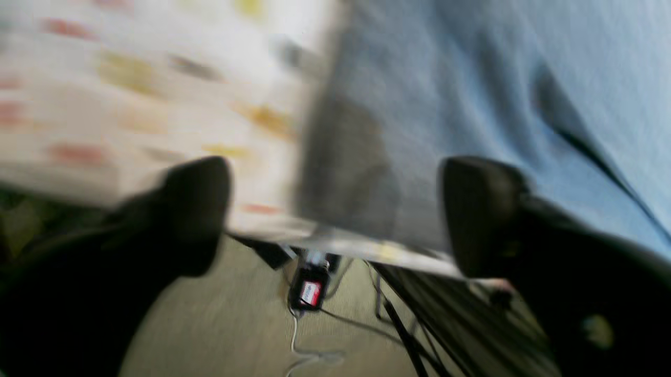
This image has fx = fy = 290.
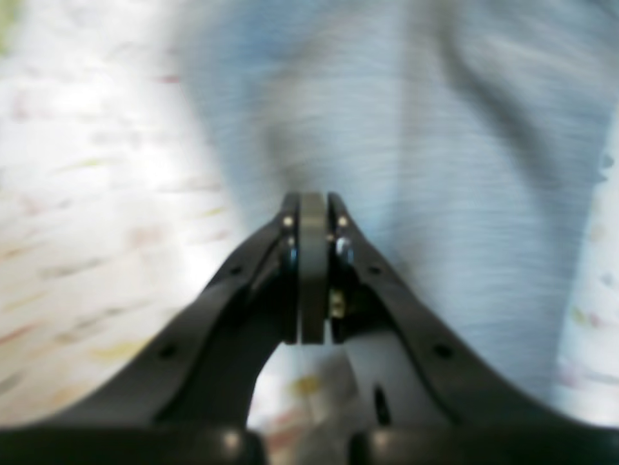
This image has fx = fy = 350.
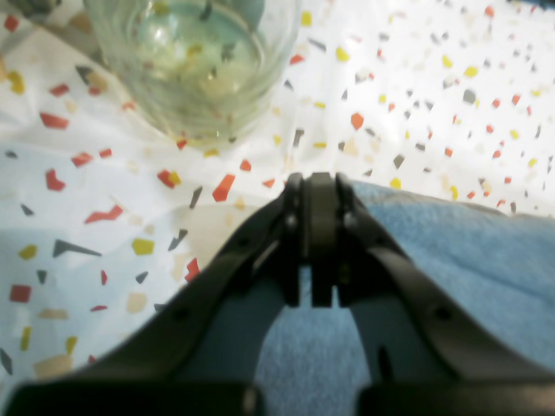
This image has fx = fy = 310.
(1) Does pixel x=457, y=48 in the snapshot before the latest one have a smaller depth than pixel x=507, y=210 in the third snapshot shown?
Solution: Yep.
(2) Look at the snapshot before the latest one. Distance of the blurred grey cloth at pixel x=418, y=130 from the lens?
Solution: 197mm.
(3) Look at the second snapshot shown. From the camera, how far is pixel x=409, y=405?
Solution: 64mm.
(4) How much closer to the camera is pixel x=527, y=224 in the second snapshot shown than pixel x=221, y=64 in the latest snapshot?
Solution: 31mm.
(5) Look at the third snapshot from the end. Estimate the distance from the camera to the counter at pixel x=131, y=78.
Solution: 104mm.
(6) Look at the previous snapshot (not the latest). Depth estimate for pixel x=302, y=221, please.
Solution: 107mm.
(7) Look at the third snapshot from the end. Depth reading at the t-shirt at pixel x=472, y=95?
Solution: 149mm.
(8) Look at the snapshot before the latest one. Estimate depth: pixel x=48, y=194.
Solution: 197mm.
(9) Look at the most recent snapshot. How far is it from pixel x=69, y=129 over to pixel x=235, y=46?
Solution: 115mm.
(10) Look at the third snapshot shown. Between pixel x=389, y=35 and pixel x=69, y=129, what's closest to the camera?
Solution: Pixel x=69, y=129.
